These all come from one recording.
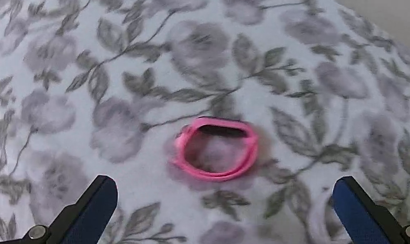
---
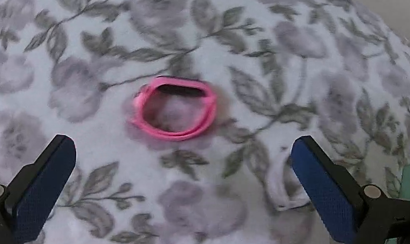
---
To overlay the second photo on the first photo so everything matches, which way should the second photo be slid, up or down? down
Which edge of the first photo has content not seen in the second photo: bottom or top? top
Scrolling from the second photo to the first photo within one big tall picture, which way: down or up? up
